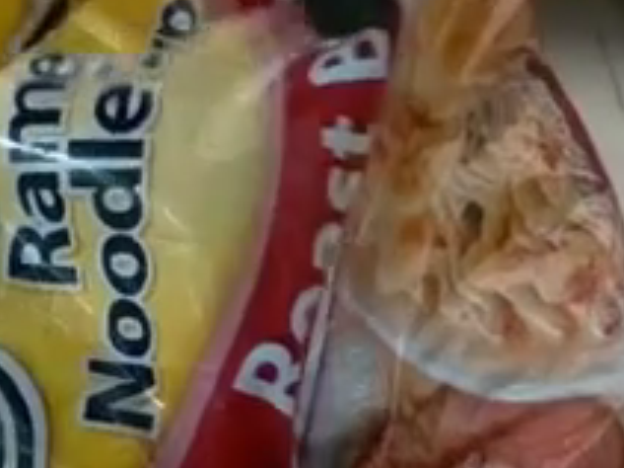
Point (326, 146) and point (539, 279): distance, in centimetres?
approx. 2.8 centimetres

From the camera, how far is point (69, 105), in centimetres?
approx. 10.8 centimetres

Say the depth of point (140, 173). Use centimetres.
approx. 10.4 centimetres

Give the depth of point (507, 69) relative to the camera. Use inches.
approx. 4.9 inches

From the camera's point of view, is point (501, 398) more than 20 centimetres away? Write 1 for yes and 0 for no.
0

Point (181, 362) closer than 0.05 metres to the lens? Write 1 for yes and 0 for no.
0

